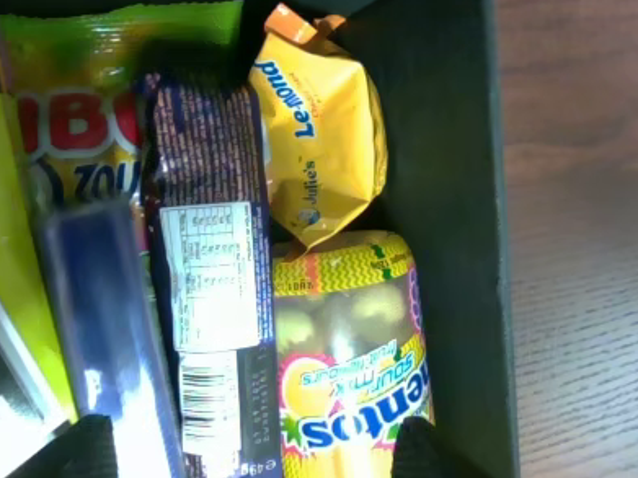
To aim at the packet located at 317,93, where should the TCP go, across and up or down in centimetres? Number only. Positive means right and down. (2.0, -4.8)
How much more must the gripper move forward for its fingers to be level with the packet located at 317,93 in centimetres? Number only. 8.4
